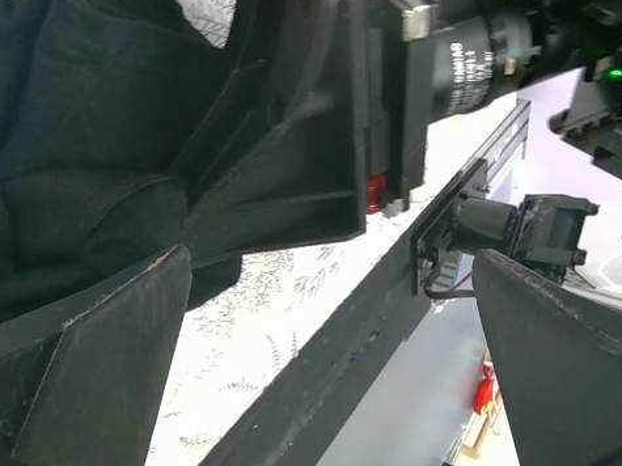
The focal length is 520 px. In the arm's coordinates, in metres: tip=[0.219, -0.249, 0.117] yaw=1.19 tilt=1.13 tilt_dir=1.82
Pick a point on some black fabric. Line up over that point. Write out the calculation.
Black fabric: pixel (85, 81)
Going straight down, the gripper lands at: (196, 225)
Gap right in the picture ≈ -0.019 m
Gap up in the picture ≈ 0.050 m
Picture right, in the arm's axes = (cos(yaw), sin(yaw)) = (cos(1.19), sin(1.19)) = (0.372, 0.928)
Picture up, in the arm's axes = (-sin(yaw), cos(yaw)) = (-0.928, 0.372)
Move = gap right * picture right + gap up * picture up = -0.019 * (0.372, 0.928) + 0.050 * (-0.928, 0.372) = (-0.053, 0.001) m
Goal = tip + move = (0.219, -0.249) + (-0.053, 0.001) = (0.166, -0.248) m
Length of the move = sqrt((-0.053)^2 + 0.001^2) = 0.053 m
Lined up to begin with (within 0.02 m)? 0.053 >= 0.02, so no
